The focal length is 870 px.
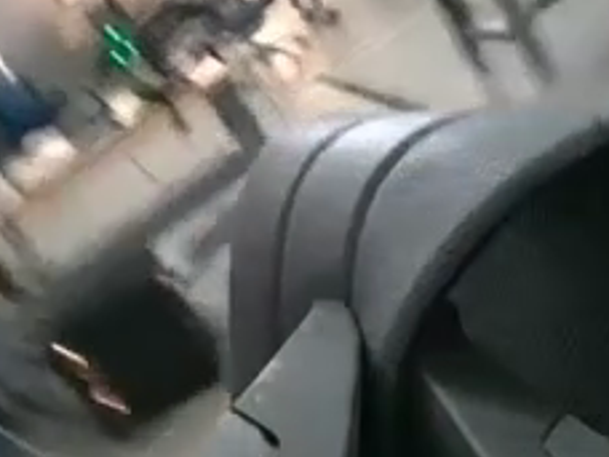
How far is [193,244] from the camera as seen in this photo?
3.33 metres

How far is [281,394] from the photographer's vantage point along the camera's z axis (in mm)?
79

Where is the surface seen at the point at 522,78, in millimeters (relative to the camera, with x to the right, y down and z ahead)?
(938, -646, 3703)

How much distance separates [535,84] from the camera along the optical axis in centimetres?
364.0

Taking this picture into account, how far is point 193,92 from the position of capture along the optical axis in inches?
119.11

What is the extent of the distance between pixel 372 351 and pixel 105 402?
2.97m

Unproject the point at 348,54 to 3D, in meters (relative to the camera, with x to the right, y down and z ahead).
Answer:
(0.209, -0.825, 4.086)

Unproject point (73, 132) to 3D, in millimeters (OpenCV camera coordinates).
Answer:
(-836, -349, 3125)

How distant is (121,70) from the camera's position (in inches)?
127.01

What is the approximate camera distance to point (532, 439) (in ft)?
0.23

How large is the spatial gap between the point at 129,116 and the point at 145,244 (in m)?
0.45

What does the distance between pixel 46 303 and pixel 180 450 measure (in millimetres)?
677

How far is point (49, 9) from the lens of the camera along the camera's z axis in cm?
372.8

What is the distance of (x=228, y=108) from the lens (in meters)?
3.16

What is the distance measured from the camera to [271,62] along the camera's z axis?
400.8cm
